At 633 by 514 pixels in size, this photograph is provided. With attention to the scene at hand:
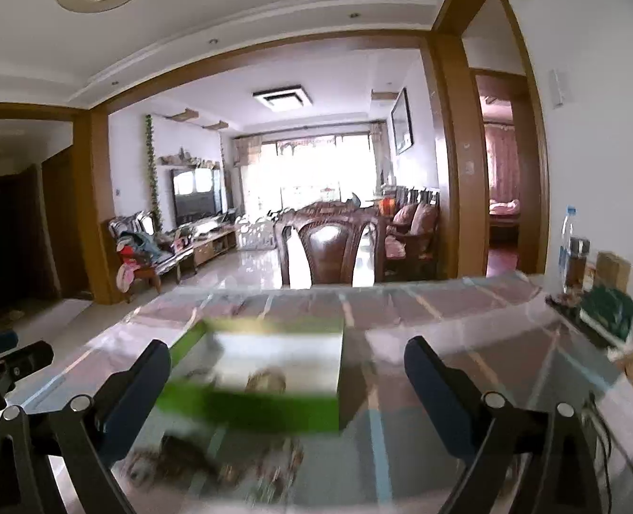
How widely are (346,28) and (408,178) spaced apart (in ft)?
8.683

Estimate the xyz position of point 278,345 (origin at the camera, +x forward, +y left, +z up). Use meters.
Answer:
(0.513, 0.067, -0.161)

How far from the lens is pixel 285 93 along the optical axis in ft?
12.393

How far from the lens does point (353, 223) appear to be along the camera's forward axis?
112.6 centimetres

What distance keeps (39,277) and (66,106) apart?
258.8 centimetres

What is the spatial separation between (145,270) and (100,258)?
619mm

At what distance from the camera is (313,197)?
5400 millimetres

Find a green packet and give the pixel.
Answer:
(611, 306)

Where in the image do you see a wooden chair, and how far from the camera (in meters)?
(331,250), 1.146 meters

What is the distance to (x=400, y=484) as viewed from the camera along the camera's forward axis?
0.237 meters

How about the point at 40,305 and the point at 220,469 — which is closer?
the point at 220,469

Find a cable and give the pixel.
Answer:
[608,439]

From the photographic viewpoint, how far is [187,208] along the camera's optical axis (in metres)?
4.438

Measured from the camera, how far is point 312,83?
355.9 centimetres

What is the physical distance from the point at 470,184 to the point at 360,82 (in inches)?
99.84

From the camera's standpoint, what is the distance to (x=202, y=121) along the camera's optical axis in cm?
450.0

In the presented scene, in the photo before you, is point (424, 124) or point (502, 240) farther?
point (502, 240)

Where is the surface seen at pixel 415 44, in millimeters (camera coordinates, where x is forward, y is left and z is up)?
(1912, -904, 1817)

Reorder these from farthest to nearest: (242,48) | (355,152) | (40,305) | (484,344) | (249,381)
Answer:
1. (355,152)
2. (40,305)
3. (242,48)
4. (484,344)
5. (249,381)

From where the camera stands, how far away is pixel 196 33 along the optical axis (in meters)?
1.671
